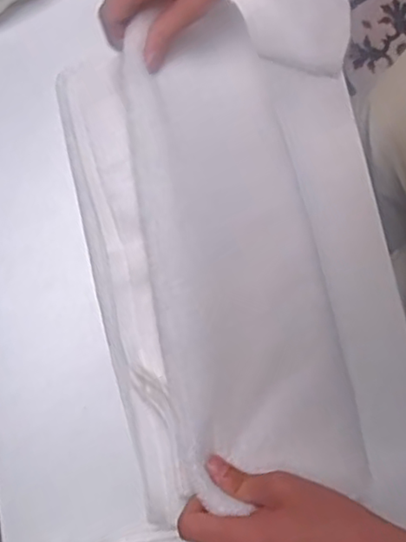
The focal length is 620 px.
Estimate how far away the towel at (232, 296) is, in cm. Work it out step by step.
Endpoints: (146, 15), (225, 512)
True size ~ 41.0 cm
Apparent size = sqrt((225 - 146)**2 + (512 - 15)**2) = 503 px
Depth = focal length * true size / apparent size = 620 * 41.0 / 503 = 50.5 cm
